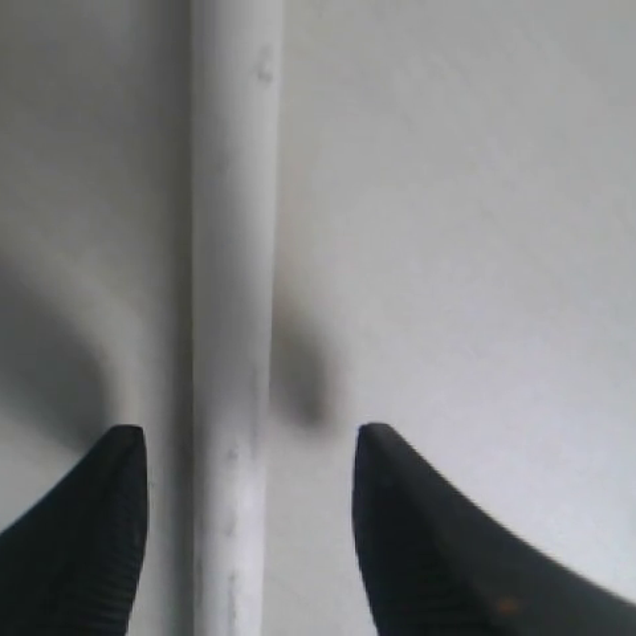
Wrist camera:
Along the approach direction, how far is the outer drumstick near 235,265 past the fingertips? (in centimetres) about 1.0 centimetres
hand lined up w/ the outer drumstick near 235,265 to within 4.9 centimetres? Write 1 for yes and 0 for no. 1
